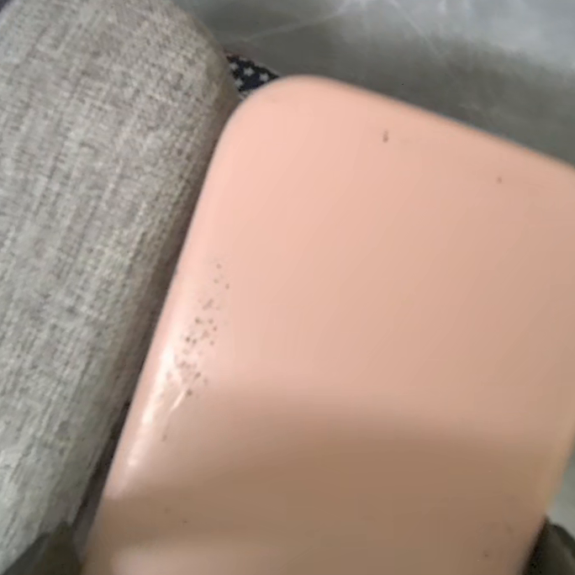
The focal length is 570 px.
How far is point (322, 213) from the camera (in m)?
0.090
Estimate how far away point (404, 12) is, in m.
0.159
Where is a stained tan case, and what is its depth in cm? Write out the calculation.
Pixel: (390, 319)
Edge pixels: (135, 395), (538, 529)
Size in pixels = sqrt((538 - 135)^2 + (529 - 395)^2) = 425 px
True size: about 6.6 cm
Distance from the camera = focal length * true size / size in pixels = 570 * 6.6 / 425 = 8.9 cm
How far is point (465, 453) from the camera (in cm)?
8.7
